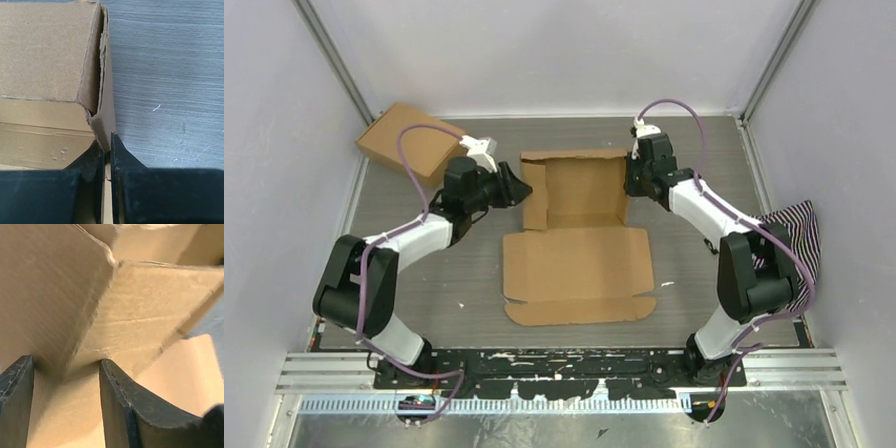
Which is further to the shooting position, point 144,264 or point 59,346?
point 59,346

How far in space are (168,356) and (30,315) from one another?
266 millimetres

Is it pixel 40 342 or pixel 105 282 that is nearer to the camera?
pixel 105 282

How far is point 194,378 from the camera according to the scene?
0.397 meters

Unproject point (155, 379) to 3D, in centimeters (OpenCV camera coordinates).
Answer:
(5.0, 5.1, 35.3)

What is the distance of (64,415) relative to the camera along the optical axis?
0.606 ft

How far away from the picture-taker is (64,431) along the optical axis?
0.219 m

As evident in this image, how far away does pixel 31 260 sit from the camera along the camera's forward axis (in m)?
0.119

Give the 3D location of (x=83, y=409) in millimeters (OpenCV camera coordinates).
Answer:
(-20, 49, 199)

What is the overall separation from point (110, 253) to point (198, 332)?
38.6cm

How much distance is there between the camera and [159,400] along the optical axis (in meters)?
0.095

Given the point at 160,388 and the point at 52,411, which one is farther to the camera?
the point at 160,388

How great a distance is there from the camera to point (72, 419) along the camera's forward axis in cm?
20.6

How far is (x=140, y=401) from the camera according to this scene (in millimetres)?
92

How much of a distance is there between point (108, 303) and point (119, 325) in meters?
0.023

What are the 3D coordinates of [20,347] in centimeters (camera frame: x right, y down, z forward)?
(-4.8, 0.6, 15.1)

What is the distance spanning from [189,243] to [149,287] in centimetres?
22.4

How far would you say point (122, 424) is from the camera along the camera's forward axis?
88 mm

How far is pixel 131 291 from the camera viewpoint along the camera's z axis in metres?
0.112

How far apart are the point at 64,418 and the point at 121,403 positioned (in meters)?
0.114

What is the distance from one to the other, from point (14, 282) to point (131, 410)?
84 mm

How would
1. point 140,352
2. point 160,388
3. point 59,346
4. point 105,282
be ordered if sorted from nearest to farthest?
point 105,282 → point 59,346 → point 140,352 → point 160,388

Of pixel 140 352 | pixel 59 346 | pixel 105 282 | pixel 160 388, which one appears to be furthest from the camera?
pixel 160 388
